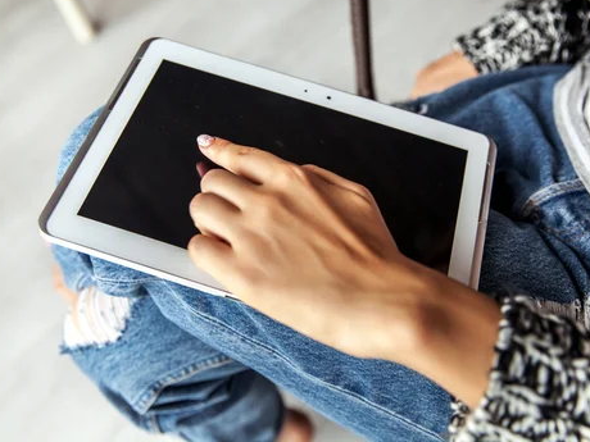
Whats the length of the tablet at column 271, row 119
Use centimeters. A rough figure will do.
The estimate for the length of the tablet at column 271, row 119 is 25 cm.
